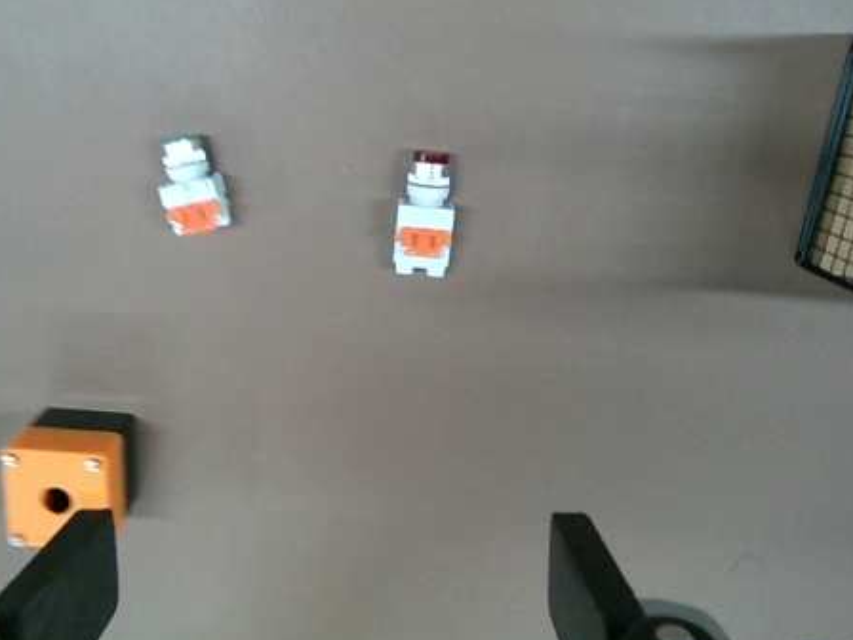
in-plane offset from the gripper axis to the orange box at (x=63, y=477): left: 20.7 cm; down: 10.6 cm
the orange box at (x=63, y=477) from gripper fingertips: 40.5 cm
